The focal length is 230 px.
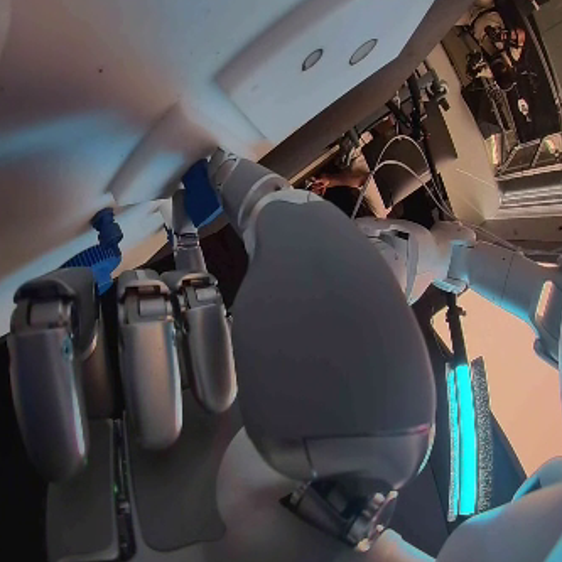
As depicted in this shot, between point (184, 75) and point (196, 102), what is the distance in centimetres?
1.8

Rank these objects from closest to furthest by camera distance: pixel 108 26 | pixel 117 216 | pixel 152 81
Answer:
pixel 108 26 → pixel 152 81 → pixel 117 216

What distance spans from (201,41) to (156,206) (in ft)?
0.406

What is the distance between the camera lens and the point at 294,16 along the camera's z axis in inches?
2.45

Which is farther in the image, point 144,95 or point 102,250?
point 102,250

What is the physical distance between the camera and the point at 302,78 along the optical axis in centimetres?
10.4

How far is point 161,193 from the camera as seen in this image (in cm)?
12.1

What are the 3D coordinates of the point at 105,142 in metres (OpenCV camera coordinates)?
(-0.061, -0.039, 0.058)

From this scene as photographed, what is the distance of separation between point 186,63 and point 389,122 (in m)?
1.507

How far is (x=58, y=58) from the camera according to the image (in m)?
0.024

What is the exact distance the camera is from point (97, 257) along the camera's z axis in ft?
0.390

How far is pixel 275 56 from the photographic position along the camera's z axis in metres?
0.072

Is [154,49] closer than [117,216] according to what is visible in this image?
Yes

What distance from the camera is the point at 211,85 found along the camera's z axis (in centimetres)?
7.4

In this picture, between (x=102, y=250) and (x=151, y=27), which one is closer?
(x=151, y=27)

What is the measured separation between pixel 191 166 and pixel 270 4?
0.285 ft

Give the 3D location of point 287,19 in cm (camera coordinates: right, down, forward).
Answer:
(0.7, -7.7, 6.3)

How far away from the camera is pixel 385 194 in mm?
1289

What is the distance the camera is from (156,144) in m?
0.078

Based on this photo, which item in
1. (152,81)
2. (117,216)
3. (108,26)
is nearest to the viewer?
(108,26)

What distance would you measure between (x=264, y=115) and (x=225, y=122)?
2.5 cm

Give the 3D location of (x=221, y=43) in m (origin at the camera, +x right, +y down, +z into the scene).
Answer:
(-0.017, -0.064, 0.058)

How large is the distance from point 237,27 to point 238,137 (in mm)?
84
